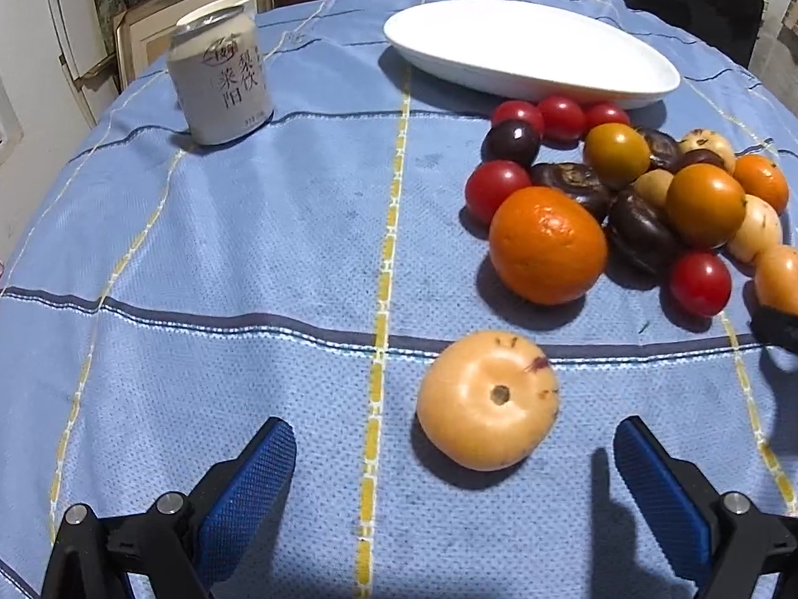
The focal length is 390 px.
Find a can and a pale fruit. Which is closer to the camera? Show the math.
Can: at (223, 76), depth ~ 17.4 cm
Pale fruit: at (488, 399), depth ~ 10.1 cm
Comparison: 10.1 < 17.4
Answer: pale fruit
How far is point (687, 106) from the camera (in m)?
0.284
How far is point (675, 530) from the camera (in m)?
0.067
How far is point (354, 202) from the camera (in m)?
0.182
